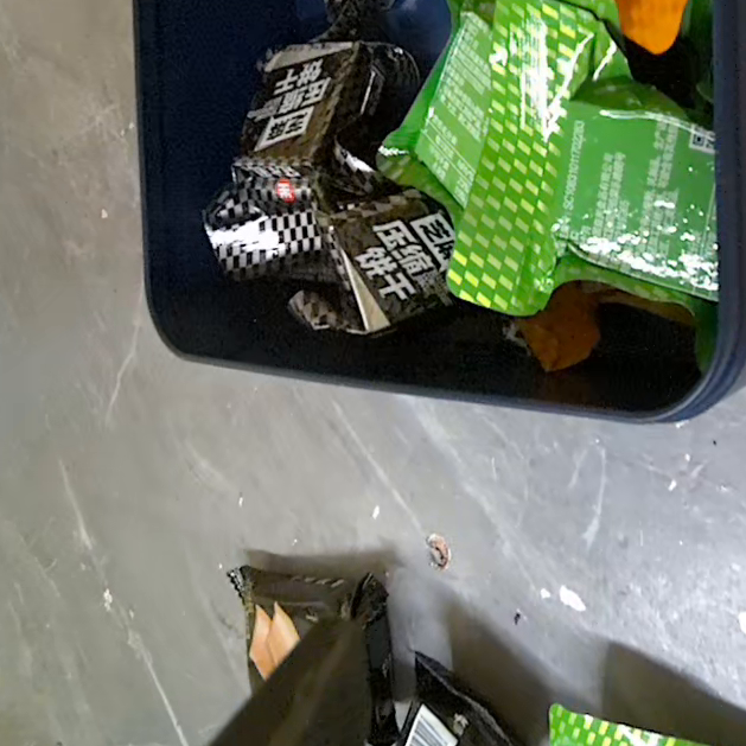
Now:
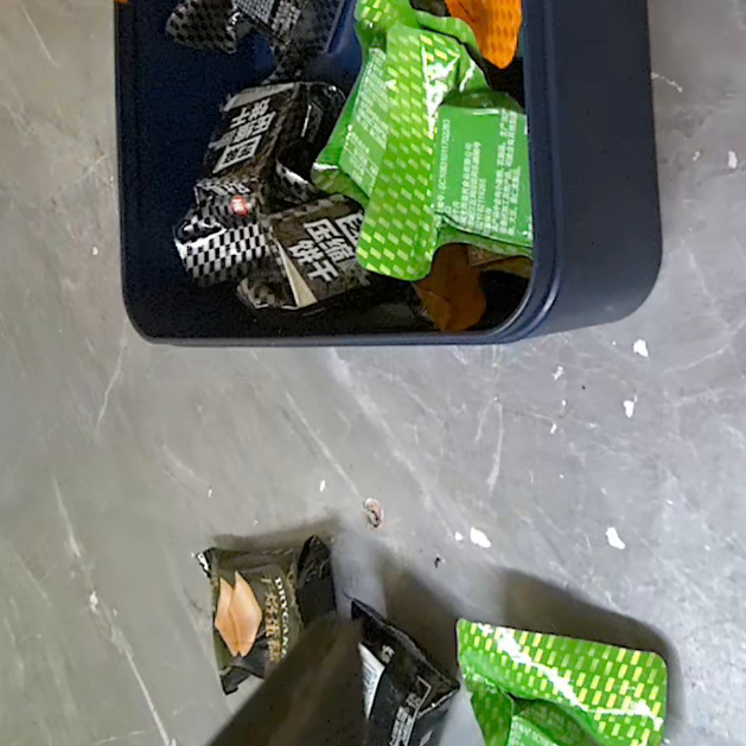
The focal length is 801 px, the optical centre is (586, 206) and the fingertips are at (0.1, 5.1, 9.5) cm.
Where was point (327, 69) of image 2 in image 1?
[394, 26]
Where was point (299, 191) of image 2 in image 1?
[363, 181]
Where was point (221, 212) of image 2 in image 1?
[263, 197]
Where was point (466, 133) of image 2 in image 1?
[606, 140]
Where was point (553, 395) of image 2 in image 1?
[674, 447]
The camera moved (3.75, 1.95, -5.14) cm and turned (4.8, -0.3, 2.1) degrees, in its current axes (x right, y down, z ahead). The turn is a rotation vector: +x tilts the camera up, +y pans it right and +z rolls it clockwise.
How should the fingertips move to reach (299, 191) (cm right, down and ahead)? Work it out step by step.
Match in image 1: (363, 181)
Lens distortion: small
With the camera's turn undone = (363, 181) rotated by (-4.8, 0.3, -2.1) degrees = (368, 256)
Disparity in x = 368 − 299 = 69 px
Pixels from centre = 368 − 586 = -218 px
Depth = (focal length × move right − pixels from centre × move ahead) ÷ disparity = (801 × 3.75 − (-218) × (-5.14)) ÷ 69 = (3003.75 − 1120.52) ÷ 69 = 1883.23 ÷ 69 = 27.3 cm
Right of the camera = (x − centre x) × depth ÷ focal length = (299 − 586) × 27.3 ÷ 801 = -9.8 cm
Down from the camera = (y − centre y) × depth ÷ focal length = (191 − 206) × 27.3 ÷ 801 = -0.5 cm
From the fingertips = (right, down, depth) − fingertips = (-9.8, -0.5, 27.3) − (0.1, 5.1, 9.5) = (-9.9, -5.6, 17.8) cm
Between the fingers? no
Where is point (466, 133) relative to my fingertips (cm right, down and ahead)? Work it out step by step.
Match in image 1: (606, 140)
Lens distortion: small
With the camera's turn undone = (606, 140) rotated by (-4.8, 0.3, -2.1) degrees = (609, 206)
Disparity in x = 609 − 466 = 143 px
Pixels from centre = 609 − 586 = 23 px
Depth = (focal length × move right − pixels from centre × move ahead) ÷ disparity = (801 × 3.75 − 23 × (-5.14)) ÷ 143 = (3003.75 − (-118.22)) ÷ 143 = 3121.97 ÷ 143 = 21.8 cm
Right of the camera ≈ -3.3 cm
Down from the camera ≈ -1.8 cm
From the fingertips = (right, down, depth) − fingertips = (-3.3, -1.8, 21.8) − (0.1, 5.1, 9.5) = (-3.4, -6.9, 12.3) cm
Between the fingers? no
